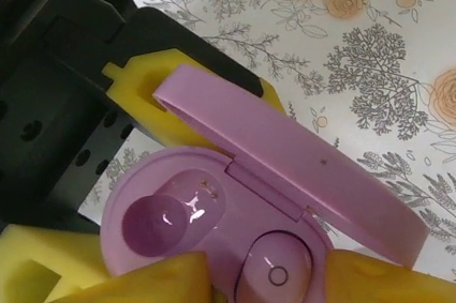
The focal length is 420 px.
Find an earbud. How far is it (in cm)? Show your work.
Location: (274, 282)
Edges: (241, 271), (305, 293)
Size in pixels = √((305 - 241)² + (293 - 271)²) = 68 px
True size ≈ 1.5 cm
Distance from the camera = focal length · true size / size in pixels = 420 · 1.5 / 68 = 9.3 cm
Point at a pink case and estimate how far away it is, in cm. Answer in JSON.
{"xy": [219, 201], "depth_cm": 9.9}
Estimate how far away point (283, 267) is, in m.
0.09
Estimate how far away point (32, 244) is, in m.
0.09
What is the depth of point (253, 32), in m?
0.33
